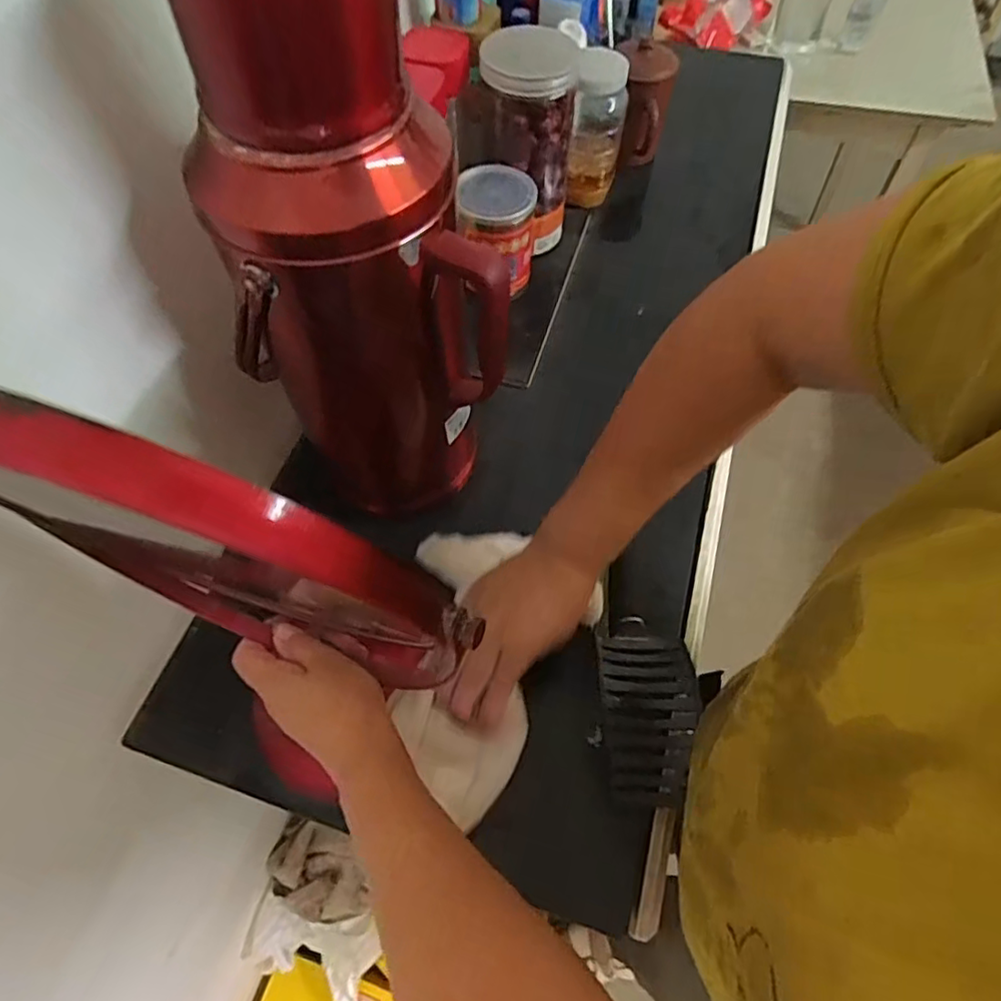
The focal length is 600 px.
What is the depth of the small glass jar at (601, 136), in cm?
72.0
